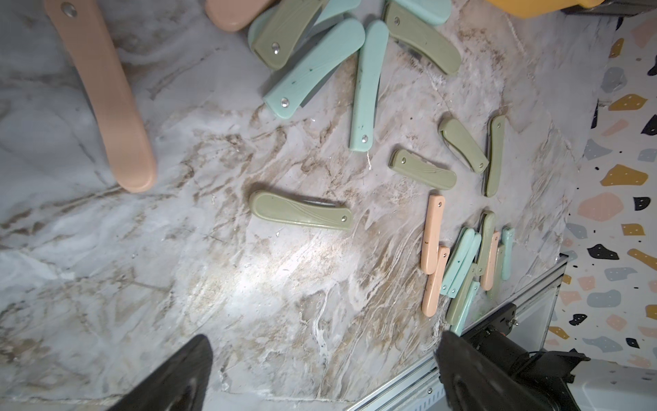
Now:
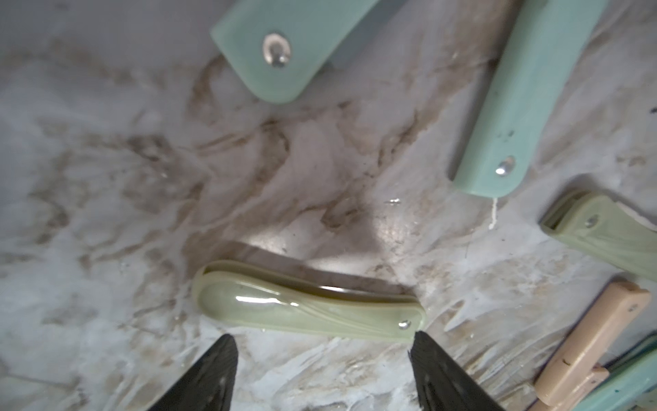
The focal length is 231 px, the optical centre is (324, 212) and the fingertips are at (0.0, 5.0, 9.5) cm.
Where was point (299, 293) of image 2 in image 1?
[295, 203]
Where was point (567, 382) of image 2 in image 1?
[431, 254]
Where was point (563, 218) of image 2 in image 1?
[393, 160]
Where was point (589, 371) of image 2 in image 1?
[438, 245]
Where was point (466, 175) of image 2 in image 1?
[352, 143]
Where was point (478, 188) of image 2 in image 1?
[357, 147]
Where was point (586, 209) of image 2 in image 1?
[399, 155]
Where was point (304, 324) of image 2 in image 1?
[299, 220]
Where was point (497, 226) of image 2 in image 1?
[372, 168]
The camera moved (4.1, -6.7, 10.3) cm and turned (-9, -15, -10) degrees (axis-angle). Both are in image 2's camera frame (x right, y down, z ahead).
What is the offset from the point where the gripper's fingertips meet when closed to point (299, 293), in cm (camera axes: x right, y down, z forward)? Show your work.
Same point in image 1: (295, 203)
Lens distortion: small
With the camera's turn undone = (295, 203) rotated by (9, 15, 10) degrees = (361, 166)
Parallax in y = 166 − 293 = -127 px
Pixels from centre = 166 − 212 = -46 px
Depth = (focal length × move down − pixels from centre × move ahead) / parallax = (231 × (-6.7) − (-46) × 10.3) / (-127) = (-1547.7 − (-473.8)) / (-127) = -1073.9 / (-127) = 8.5 cm
Right of the camera ≈ -0.9 cm
Down from the camera ≈ 2.8 cm
From the fingertips = (right, down, depth) − fingertips = (-0.9, 2.8, 8.5) − (0.0, 5.0, 9.5) = (-0.9, -2.2, -1.0) cm
Is that point where the fingertips would close? no
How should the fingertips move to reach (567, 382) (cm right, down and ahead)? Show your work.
Same point in image 1: (431, 254)
Lens distortion: small
With the camera's turn undone = (431, 254) rotated by (9, 15, 10) degrees = (505, 247)
Parallax in y = 247 − 382 = -135 px
Pixels from centre = 247 − 212 = 35 px
Depth = (focal length × move down − pixels from centre × move ahead) / parallax = (231 × (-6.7) − 35 × 10.3) / (-135) = (-1547.7 − 360.5) / (-135) = -1908.2 / (-135) = 14.1 cm
Right of the camera ≈ 14.9 cm
Down from the camera ≈ 9.7 cm
From the fingertips = (right, down, depth) − fingertips = (14.9, 9.7, 14.1) − (0.0, 5.0, 9.5) = (14.9, 4.7, 4.6) cm
Is that point where the fingertips would close? no
